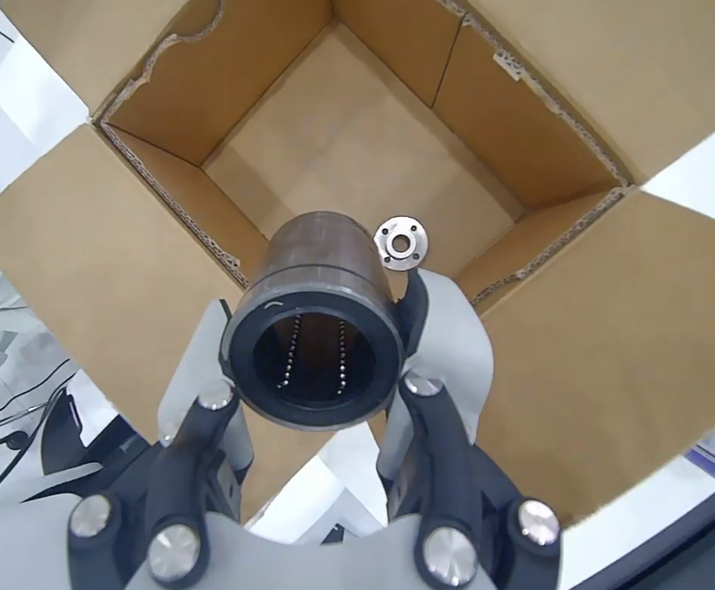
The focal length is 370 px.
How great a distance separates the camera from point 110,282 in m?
0.24

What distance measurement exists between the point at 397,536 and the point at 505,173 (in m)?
0.36

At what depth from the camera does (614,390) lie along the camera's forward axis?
0.19 m

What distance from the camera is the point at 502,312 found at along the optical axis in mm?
244

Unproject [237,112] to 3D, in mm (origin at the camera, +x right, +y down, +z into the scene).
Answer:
(-131, -196, 376)

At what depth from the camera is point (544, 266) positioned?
24.1 cm

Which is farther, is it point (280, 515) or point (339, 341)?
point (280, 515)

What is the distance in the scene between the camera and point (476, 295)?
284 mm

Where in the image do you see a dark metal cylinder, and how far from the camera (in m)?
(316, 251), 0.108 m

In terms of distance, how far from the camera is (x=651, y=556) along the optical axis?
42.5 centimetres

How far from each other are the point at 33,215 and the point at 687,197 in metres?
0.60

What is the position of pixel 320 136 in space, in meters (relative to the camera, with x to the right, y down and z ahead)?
(-0.044, -0.172, 0.392)

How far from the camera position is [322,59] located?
0.38 m

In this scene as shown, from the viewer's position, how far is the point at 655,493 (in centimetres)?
41.3

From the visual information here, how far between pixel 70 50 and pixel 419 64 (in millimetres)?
281

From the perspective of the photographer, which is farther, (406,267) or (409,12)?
(406,267)

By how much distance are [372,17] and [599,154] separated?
0.744ft

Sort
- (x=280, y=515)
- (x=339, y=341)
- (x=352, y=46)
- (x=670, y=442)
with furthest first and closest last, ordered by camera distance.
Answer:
1. (x=280, y=515)
2. (x=352, y=46)
3. (x=670, y=442)
4. (x=339, y=341)

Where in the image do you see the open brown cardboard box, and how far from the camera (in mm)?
[506,100], 265 mm
